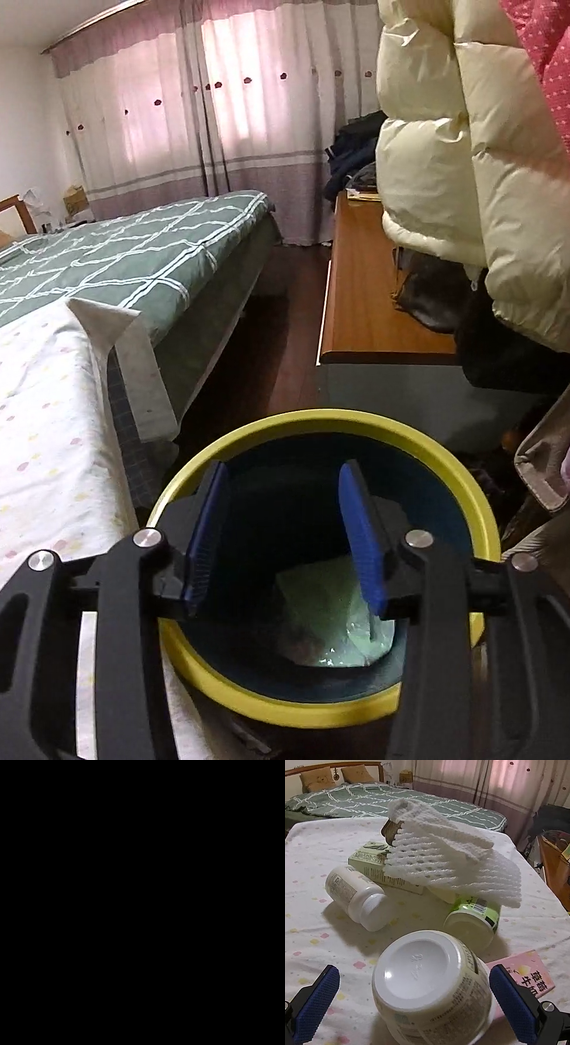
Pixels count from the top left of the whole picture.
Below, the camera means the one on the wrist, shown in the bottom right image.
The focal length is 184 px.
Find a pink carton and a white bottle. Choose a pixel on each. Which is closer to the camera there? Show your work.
Pink carton: pixel (530, 977), depth ≈ 13.6 cm
White bottle: pixel (357, 897), depth ≈ 17.7 cm
Depths: 13.6 < 17.7
Answer: pink carton
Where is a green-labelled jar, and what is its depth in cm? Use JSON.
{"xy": [473, 919], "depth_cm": 15.8}
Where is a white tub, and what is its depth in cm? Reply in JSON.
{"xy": [431, 992], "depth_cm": 8.7}
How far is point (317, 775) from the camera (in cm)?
148.4
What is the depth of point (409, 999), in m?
0.088
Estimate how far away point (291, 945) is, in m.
0.172
